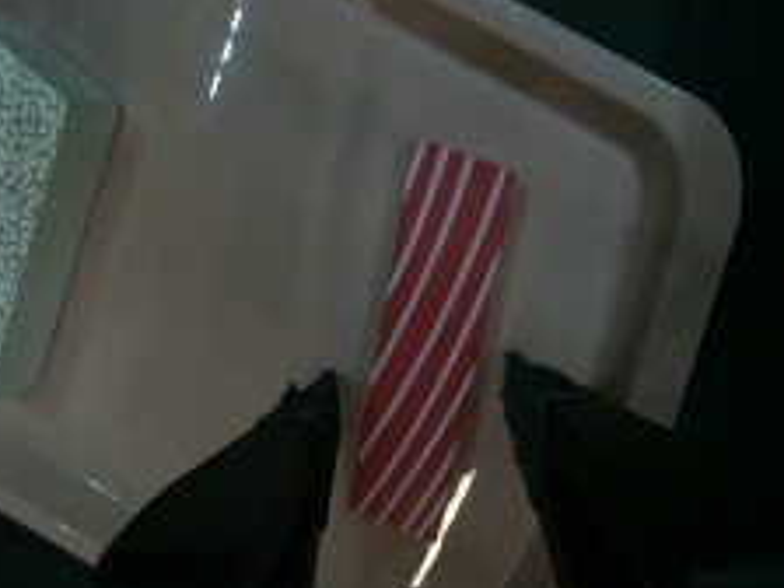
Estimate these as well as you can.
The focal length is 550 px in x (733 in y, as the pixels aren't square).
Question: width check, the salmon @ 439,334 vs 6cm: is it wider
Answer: no

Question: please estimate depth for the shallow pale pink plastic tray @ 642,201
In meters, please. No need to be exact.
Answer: 0.14m

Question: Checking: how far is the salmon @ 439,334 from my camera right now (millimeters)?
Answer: 148mm

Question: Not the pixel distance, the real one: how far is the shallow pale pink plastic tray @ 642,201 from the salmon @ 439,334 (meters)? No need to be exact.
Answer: 0.06m

